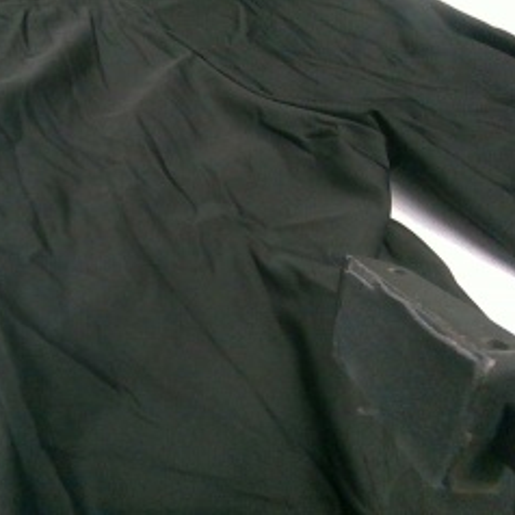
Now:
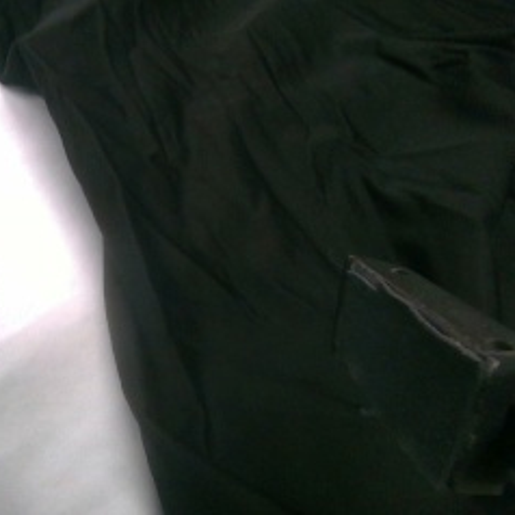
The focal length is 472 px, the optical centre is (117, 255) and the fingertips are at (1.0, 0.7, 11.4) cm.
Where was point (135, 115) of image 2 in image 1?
[16, 215]
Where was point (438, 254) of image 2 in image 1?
[315, 329]
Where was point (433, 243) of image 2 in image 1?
[310, 319]
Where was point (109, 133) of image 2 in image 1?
out of view
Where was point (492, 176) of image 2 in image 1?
[366, 245]
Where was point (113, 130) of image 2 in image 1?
out of view
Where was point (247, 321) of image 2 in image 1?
[131, 415]
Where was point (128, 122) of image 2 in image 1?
[8, 223]
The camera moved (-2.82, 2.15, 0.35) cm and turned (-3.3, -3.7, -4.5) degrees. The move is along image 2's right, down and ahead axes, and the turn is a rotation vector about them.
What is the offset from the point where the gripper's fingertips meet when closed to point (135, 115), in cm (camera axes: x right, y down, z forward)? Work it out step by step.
In image 1: (16, 215)
Lens distortion: small
Without the rotation = (16, 215) rotated by (3.3, 3.7, 4.5) degrees = (51, 181)
Shift in x = 51 - 135 = -84 px
Pixels from centre = 51 - 117 = -66 px
Depth = (focal length × move right - pixels from centre × move ahead) / shift = (472 × (-2.82) - (-66) × 0.35) / (-84) = (-1331.04 - (-23.1)) / (-84) = -1307.94 / (-84) = 15.6 cm
Right of the camera = (x - centre x) × depth / focal length = (135 - 117) × 15.6 / 472 = 0.6 cm
Down from the camera = (y - centre y) × depth / focal length = (115 - 255) × 15.6 / 472 = -4.6 cm
Offset = (right, down, depth) - fingertips = (0.6, -4.6, 15.6) - (1.0, 0.7, 11.4) = (-0.4, -5.3, 4.2) cm
Between the fingers? no
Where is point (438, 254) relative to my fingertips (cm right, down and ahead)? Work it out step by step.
In image 1: (315, 329)
Lens distortion: small
Without the rotation = (315, 329) rotated by (3.3, 3.7, 4.5) degrees = (344, 320)
Shift in x = 344 - 438 = -94 px
Pixels from centre = 344 - 117 = 227 px
Depth = (focal length × move right - pixels from centre × move ahead) / shift = (472 × (-2.82) - 227 × 0.35) / (-94) = (-1331.04 - 79.45) / (-94) = -1410.49 / (-94) = 15.0 cm
Right of the camera = (x - centre x) × depth / focal length = (438 - 117) × 15.0 / 472 = 10.2 cm
Down from the camera = (y - centre y) × depth / focal length = (254 - 255) × 15.0 / 472 = 0.0 cm
Offset = (right, down, depth) - fingertips = (10.2, 0.0, 15.0) - (1.0, 0.7, 11.4) = (9.2, -0.7, 3.6) cm
Between the fingers? no
